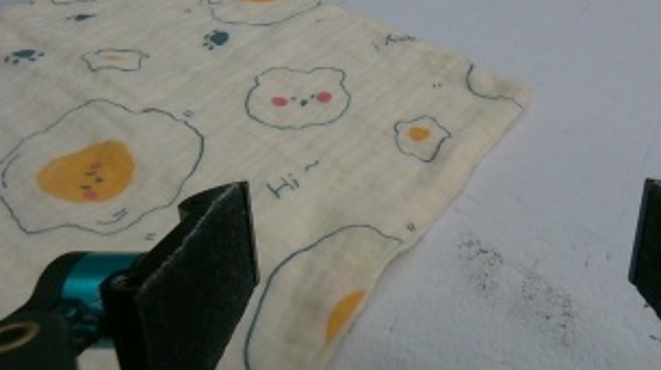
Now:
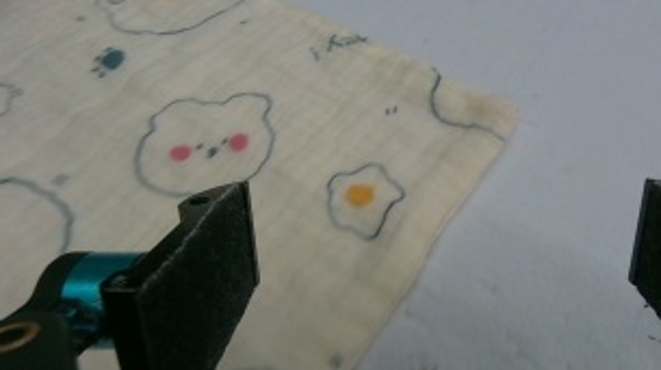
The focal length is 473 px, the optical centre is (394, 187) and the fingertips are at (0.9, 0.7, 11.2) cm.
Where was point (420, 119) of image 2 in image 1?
[459, 92]
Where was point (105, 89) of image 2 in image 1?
[215, 57]
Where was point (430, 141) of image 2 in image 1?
[467, 105]
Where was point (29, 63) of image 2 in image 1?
[151, 37]
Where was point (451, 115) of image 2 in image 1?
[482, 90]
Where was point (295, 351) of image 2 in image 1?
[383, 217]
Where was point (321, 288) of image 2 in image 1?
[395, 187]
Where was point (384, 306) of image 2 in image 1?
[442, 199]
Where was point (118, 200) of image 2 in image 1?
[235, 128]
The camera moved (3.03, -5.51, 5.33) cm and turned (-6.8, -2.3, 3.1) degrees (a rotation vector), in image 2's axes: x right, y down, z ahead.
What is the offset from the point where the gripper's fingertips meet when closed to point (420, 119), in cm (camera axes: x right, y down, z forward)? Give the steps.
In image 1: (459, 92)
Lens distortion: small
With the camera's turn undone = (459, 92) rotated by (6.8, 2.3, -3.1) degrees = (474, 27)
Parallax in y = 27 - 119 = -92 px
Pixels from centre = 27 - 187 = -160 px
Depth = (focal length * move down - pixels from centre * move ahead) / parallax = (473 * (-5.51) - (-160) * 5.33) / (-92) = (-2606.23 - (-852.8)) / (-92) = -1753.43 / (-92) = 19.1 cm
Right of the camera = (x - centre x) * depth / focal length = (420 - 394) * 19.1 / 473 = 1.0 cm
Down from the camera = (y - centre y) * depth / focal length = (119 - 187) * 19.1 / 473 = -2.7 cm
Offset = (right, down, depth) - fingertips = (1.0, -2.7, 19.1) - (0.9, 0.7, 11.2) = (0.1, -3.4, 7.9) cm
If I closed now, would that point be between the fingertips? no
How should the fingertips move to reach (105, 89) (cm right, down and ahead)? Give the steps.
In image 1: (215, 57)
Lens distortion: small
With the camera's turn undone = (215, 57) rotated by (6.8, 2.3, -3.1) degrees = (221, 7)
Parallax in x = 221 - 105 = 116 px
Pixels from centre = 221 - 394 = -173 px
Depth = (focal length * move right - pixels from centre * move ahead) / parallax = (473 * 3.03 - (-173) * 5.33) / 116 = (1433.19 - (-922.09)) / 116 = 2355.28 / 116 = 20.3 cm
Right of the camera = (x - centre x) * depth / focal length = (105 - 394) * 20.3 / 473 = -12.4 cm
Down from the camera = (y - centre y) * depth / focal length = (89 - 187) * 20.3 / 473 = -4.2 cm
Offset = (right, down, depth) - fingertips = (-12.4, -4.2, 20.3) - (0.9, 0.7, 11.2) = (-13.3, -4.9, 9.1) cm
If I closed now, would that point be between the fingertips? no
